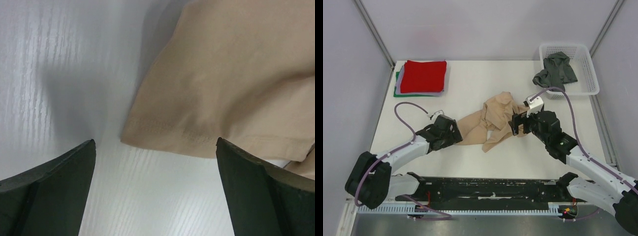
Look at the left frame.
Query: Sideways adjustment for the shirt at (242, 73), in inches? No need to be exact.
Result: right: 3
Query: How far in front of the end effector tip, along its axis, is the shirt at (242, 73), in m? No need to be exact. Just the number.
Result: 0.05
